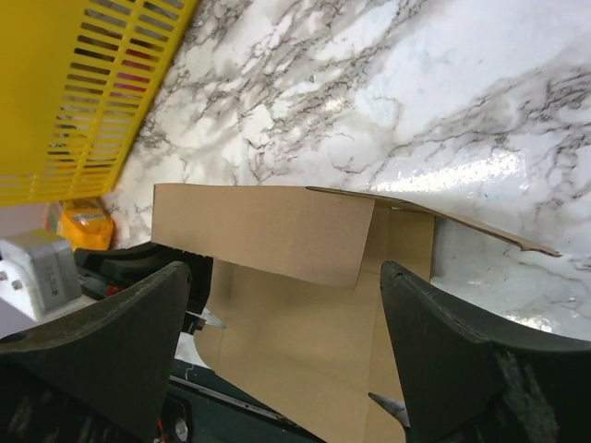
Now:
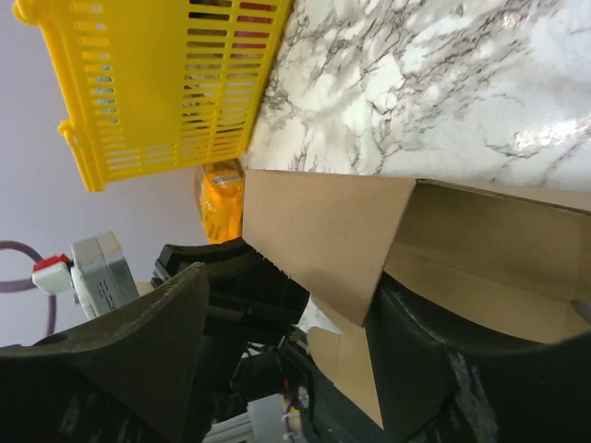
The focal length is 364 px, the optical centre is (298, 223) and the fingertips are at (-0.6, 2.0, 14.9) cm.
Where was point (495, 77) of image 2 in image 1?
[336, 122]
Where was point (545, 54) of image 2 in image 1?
[363, 110]
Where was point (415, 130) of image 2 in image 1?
[283, 160]
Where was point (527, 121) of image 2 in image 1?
[357, 150]
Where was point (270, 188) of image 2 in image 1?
[186, 197]
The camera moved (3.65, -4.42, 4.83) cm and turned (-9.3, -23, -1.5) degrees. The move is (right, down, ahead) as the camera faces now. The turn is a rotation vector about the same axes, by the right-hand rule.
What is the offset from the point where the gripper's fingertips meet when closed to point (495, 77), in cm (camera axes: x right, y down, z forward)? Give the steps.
Same point in image 1: (336, 122)
Lens distortion: small
Corrected for the turn = (336, 122) rotated by (9.3, 23, 1.5) degrees = (513, 37)
Shift in y = 37 − 77 = -40 px
Pixels from centre = 37 − 223 = -186 px
Depth = (focal length × move down − pixels from centre × move ahead) / shift = (364 × (-4.42) − (-186) × 4.83) / (-40) = (-1608.88 − (-898.38)) / (-40) = -710.5 / (-40) = 17.8 cm
Right of the camera ≈ 9.8 cm
Down from the camera ≈ -7.3 cm
Offset = (right, down, depth) − fingertips = (9.8, -7.3, 17.8) − (-0.6, 2.0, 14.9) = (10.4, -9.3, 2.9) cm
Would closing now pinch that exact spot? no
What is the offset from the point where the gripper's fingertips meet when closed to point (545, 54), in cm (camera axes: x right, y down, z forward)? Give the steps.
Same point in image 1: (363, 110)
Lens distortion: small
Corrected for the turn = (363, 110) rotated by (9.3, 23, 1.5) degrees = (554, 16)
Shift in y = 16 − 54 = -38 px
Pixels from centre = 16 − 223 = -207 px
Depth = (focal length × move down − pixels from centre × move ahead) / shift = (364 × (-4.42) − (-207) × 4.83) / (-38) = (-1608.88 − (-999.81)) / (-38) = -609.07 / (-38) = 16.0 cm
Right of the camera ≈ 11.0 cm
Down from the camera ≈ -7.6 cm
Offset = (right, down, depth) − fingertips = (11.0, -7.6, 16.0) − (-0.6, 2.0, 14.9) = (11.6, -9.6, 1.1) cm
Would closing now pinch that exact spot? no
